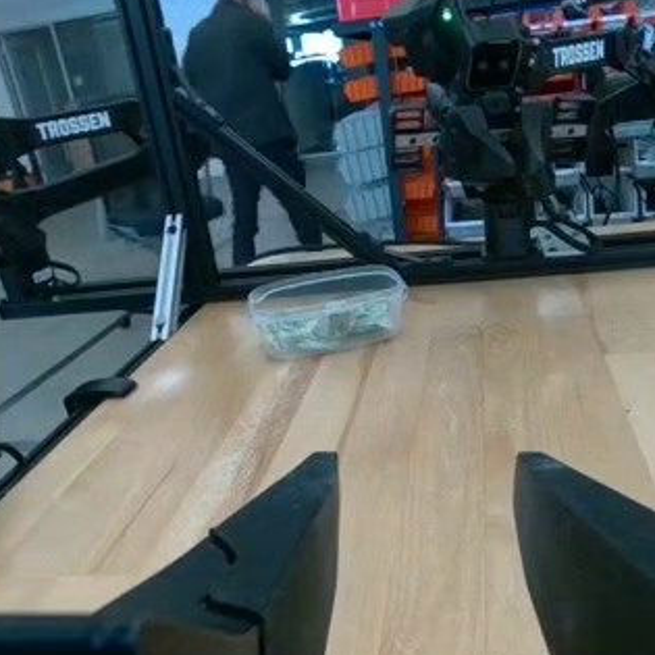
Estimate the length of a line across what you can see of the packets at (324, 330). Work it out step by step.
Real span ≈ 12.4 cm
Endpoints: (265, 343), (398, 316)
Span in pixels = √((398 - 265)² + (343 - 316)²) = 136 px
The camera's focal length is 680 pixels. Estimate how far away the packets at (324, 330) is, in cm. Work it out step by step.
Depth = focal length × real span / span in pixels = 680 × 12.4 / 136 = 62.0 cm
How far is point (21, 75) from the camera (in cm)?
471.8
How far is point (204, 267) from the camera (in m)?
0.79
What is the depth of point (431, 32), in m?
0.59
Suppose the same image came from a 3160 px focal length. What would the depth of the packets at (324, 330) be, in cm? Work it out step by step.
Depth = focal length × real span / span in pixels = 3160 × 12.4 / 136 = 288.1 cm
